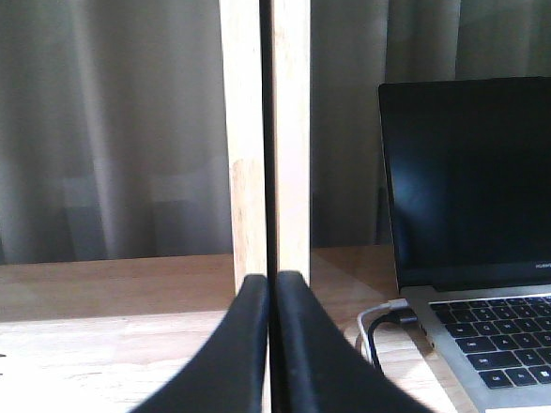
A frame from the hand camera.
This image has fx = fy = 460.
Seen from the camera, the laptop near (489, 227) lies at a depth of 47 cm.
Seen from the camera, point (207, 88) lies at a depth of 59 cm.
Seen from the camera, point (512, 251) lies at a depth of 47 cm.
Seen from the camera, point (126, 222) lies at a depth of 62 cm.
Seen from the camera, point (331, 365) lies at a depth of 8 cm.
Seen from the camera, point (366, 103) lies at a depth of 59 cm.
